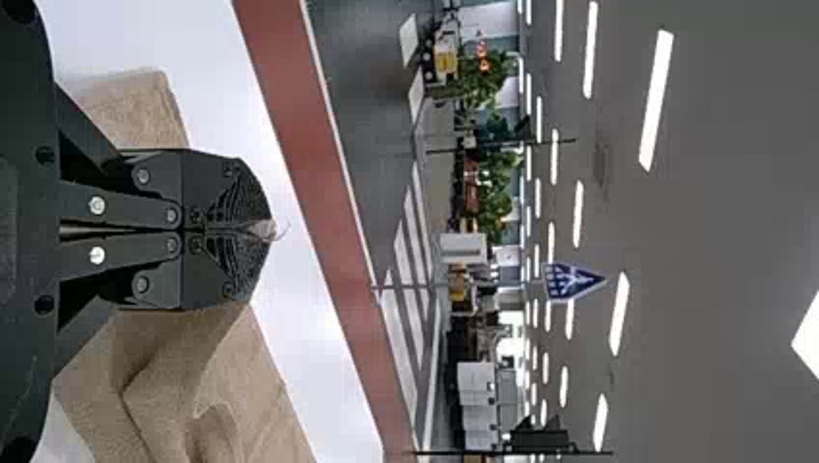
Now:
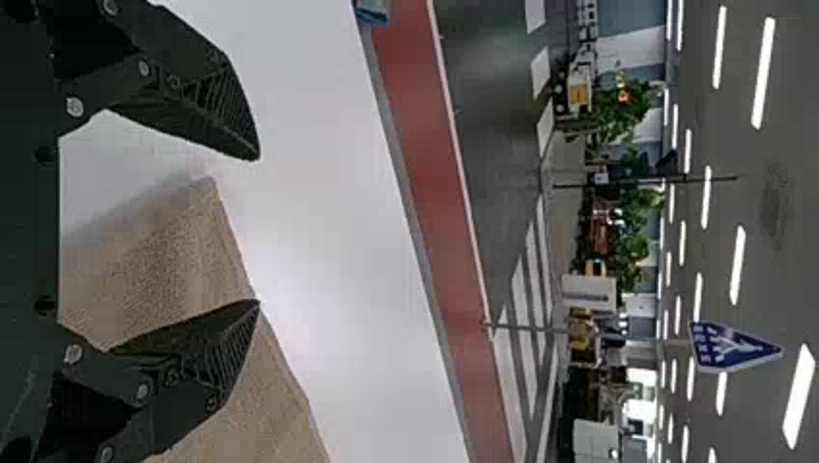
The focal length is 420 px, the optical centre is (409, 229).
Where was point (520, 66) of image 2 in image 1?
[389, 33]
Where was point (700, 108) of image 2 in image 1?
[547, 78]
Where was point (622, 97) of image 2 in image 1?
[484, 66]
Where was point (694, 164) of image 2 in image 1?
[544, 128]
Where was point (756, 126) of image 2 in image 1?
[587, 94]
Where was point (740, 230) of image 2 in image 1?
[579, 184]
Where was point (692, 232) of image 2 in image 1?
[545, 188]
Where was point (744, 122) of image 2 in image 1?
[579, 91]
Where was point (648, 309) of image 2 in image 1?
[513, 259]
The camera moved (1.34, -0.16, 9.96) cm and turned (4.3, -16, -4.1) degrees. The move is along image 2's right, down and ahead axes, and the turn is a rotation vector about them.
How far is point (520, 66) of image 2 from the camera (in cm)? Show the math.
In image 1: (389, 33)
Lens distortion: small
With the camera's turn undone = (389, 33) rotated by (-4.3, 16, 4.1) degrees = (520, 68)
Shift in y = 68 - 66 = 2 px, too small to triangulate
Estimated depth ≈ 542.7 cm
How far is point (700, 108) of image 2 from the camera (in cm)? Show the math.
In image 1: (547, 78)
Lens distortion: small
With the camera's turn undone = (547, 78) rotated by (-4.3, 16, 4.1) degrees = (700, 109)
Shift in y = 109 - 108 = 1 px, too small to triangulate
Estimated depth ≈ 825.0 cm
